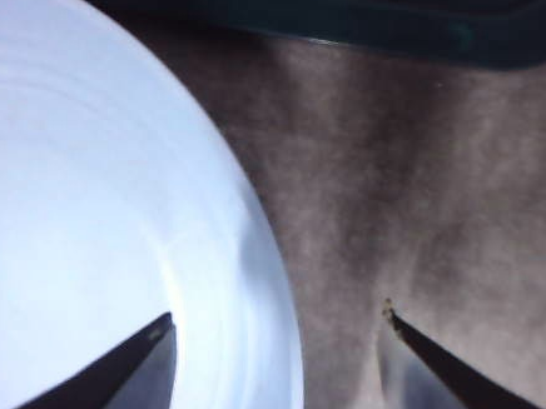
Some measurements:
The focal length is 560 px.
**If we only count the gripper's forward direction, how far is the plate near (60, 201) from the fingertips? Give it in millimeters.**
43 mm.

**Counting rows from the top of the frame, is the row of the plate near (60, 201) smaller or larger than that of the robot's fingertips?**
Smaller.

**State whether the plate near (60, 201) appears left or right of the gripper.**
Left.

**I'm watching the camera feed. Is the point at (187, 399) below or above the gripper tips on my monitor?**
Below.

